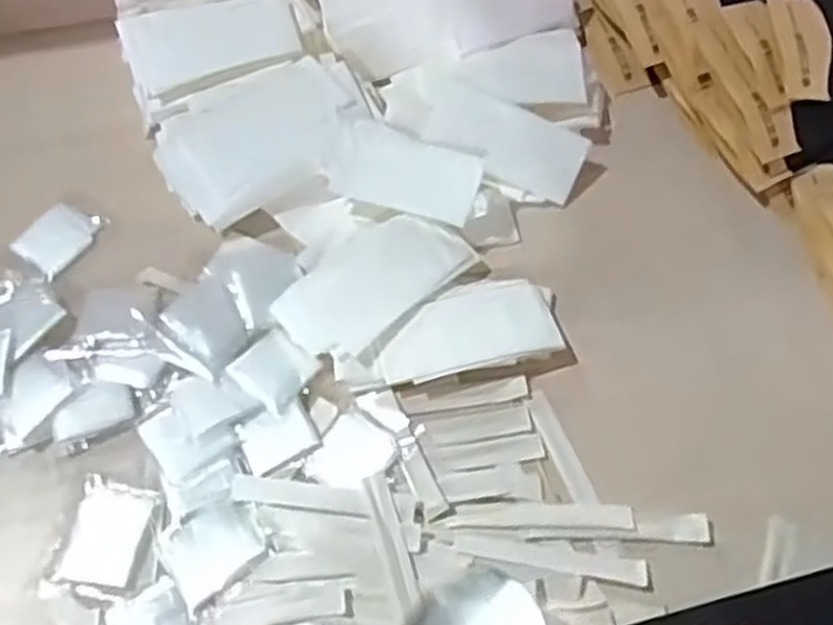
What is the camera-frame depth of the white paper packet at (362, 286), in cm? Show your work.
Edge pixels: (293, 341), (442, 228)
True size across the line of sight ≈ 10.7 cm
Size in pixels = √((442 - 293)² + (341 - 228)²) = 187 px
Focal length ≈ 810 px
Depth = focal length × true size / size in pixels = 810 × 10.7 / 187 = 46.3 cm
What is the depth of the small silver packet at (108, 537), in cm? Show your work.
Edge pixels: (120, 482), (86, 600)
True size across the line of sight ≈ 6.0 cm
Size in pixels = √((120 - 86)² + (600 - 482)²) = 123 px
Depth = focal length × true size / size in pixels = 810 × 6.0 / 123 = 39.5 cm
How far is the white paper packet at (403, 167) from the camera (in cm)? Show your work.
Edge pixels: (328, 148), (476, 197)
True size across the line of sight ≈ 9.3 cm
Size in pixels = √((476 - 328)² + (197 - 148)²) = 156 px
Depth = focal length × true size / size in pixels = 810 × 9.3 / 156 = 48.3 cm
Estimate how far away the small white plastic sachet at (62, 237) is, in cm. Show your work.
Edge pixels: (38, 272), (100, 215)
True size across the line of sight ≈ 5.2 cm
Size in pixels = √((100 - 38)² + (272 - 215)²) = 84 px
Depth = focal length × true size / size in pixels = 810 × 5.2 / 84 = 50.1 cm
